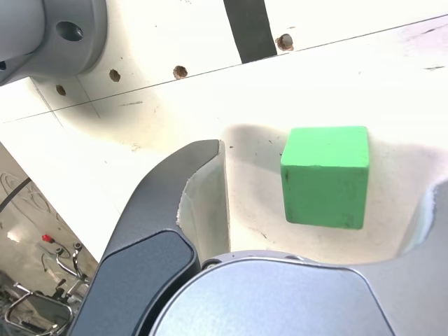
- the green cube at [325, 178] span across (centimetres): 3.9
